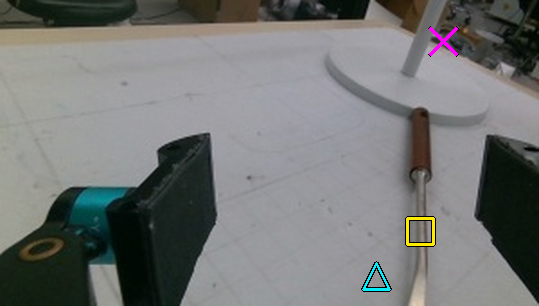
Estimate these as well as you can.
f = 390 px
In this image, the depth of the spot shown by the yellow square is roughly 24.8 centimeters.
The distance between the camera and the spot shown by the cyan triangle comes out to 22.1 centimeters.
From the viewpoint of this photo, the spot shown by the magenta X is 226.1 centimeters away.
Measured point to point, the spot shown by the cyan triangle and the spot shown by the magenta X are 239.0 centimeters apart.
